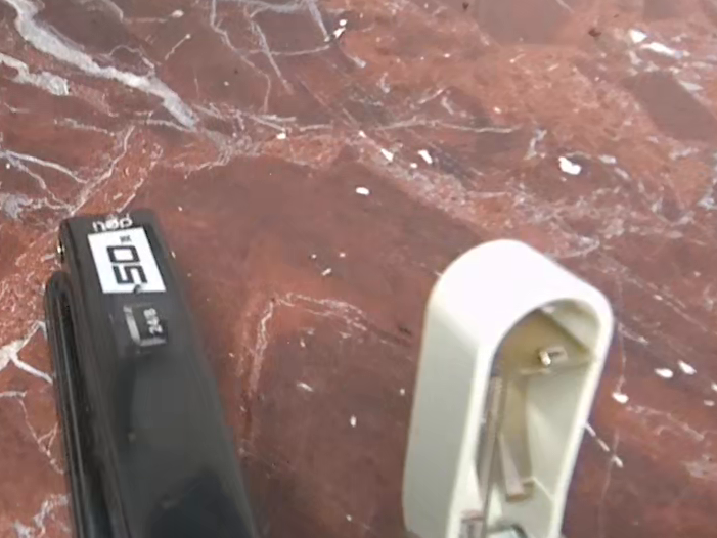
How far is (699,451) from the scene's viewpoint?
0.205 m

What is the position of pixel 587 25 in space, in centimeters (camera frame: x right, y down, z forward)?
(7.5, -8.3, 29.6)

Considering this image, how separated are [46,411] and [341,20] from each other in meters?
0.177

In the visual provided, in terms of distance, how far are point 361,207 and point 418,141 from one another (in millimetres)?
34

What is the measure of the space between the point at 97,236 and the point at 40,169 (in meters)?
0.052

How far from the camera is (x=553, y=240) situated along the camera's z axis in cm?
23.2

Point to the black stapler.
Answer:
(140,435)

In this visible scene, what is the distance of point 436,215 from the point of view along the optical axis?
227mm

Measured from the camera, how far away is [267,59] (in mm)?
251

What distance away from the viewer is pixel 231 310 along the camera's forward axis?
19.1 cm

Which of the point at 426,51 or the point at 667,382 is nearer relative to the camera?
the point at 667,382

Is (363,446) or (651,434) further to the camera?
(651,434)

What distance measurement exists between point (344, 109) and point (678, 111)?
106 mm

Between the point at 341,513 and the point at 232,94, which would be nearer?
the point at 341,513

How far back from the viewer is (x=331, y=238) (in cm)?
21.3

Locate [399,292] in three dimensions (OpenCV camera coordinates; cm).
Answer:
(0.9, 0.6, 20.9)

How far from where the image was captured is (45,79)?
22.0 cm

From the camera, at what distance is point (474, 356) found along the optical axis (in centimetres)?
12.3

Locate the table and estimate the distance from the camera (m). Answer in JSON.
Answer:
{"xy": [306, 104], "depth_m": 0.241}

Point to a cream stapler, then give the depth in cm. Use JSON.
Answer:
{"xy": [508, 391], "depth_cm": 14.2}
